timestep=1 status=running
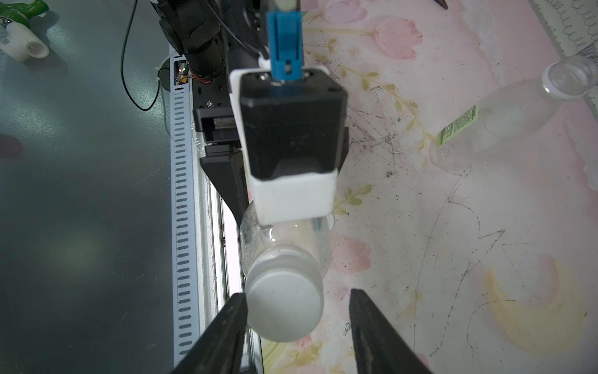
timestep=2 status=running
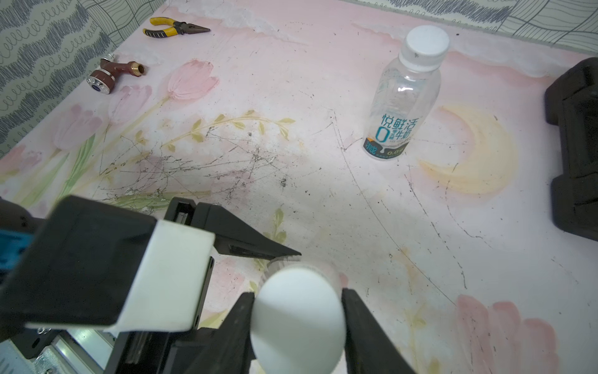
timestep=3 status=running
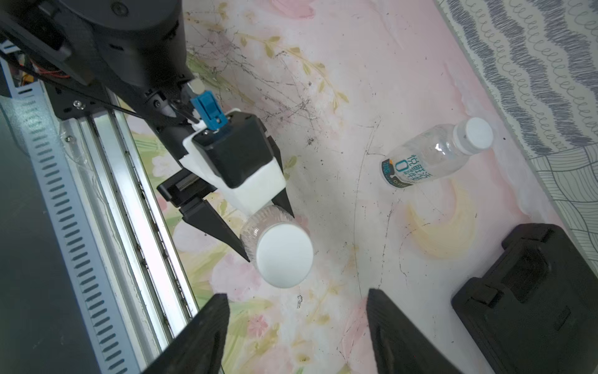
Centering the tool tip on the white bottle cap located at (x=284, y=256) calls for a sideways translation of 0.3 in to the left.
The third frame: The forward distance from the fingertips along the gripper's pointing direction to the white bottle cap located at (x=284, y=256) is 1.6 in.
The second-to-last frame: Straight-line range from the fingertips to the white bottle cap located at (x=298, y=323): 0.4 in.
